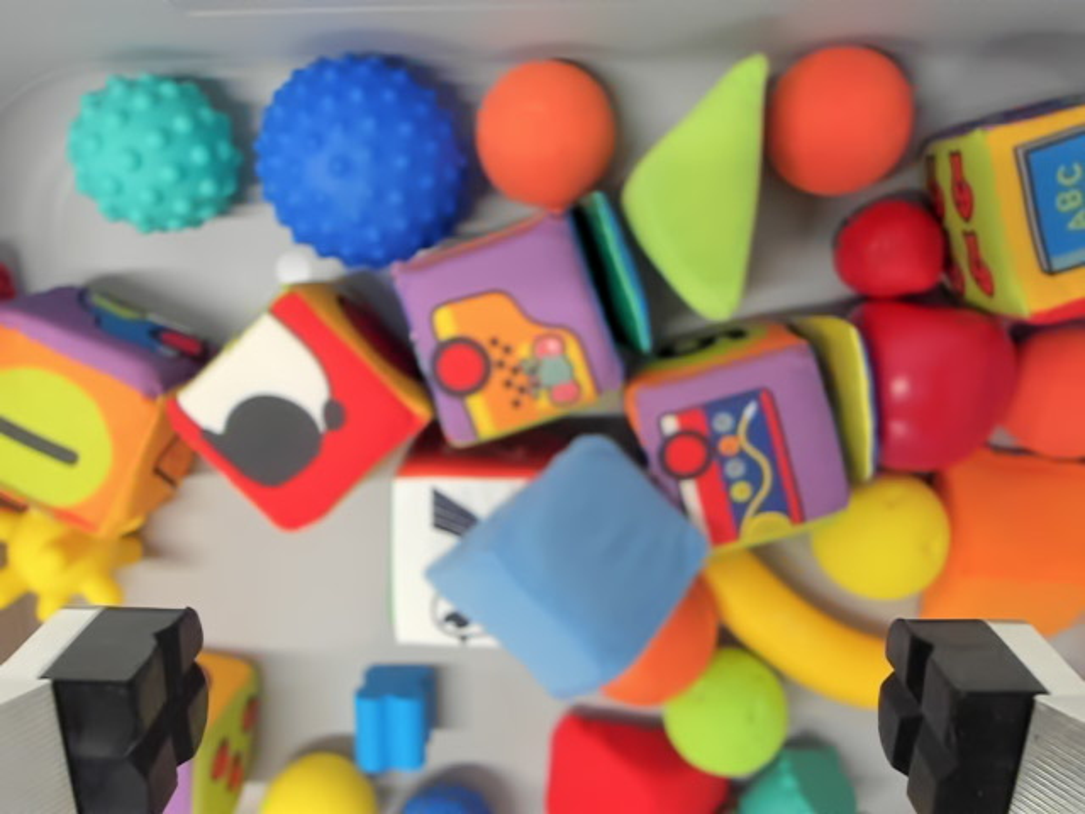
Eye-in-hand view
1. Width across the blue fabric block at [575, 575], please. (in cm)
Approx. 8.8 cm.
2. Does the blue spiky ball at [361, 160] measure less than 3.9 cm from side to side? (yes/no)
No.
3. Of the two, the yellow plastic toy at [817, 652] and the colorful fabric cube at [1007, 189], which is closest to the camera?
The colorful fabric cube.
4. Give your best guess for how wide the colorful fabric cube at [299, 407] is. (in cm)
Approx. 9.1 cm.
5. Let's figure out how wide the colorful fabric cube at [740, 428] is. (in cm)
Approx. 7.8 cm.
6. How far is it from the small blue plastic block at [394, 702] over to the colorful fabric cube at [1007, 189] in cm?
Approx. 36.7 cm.
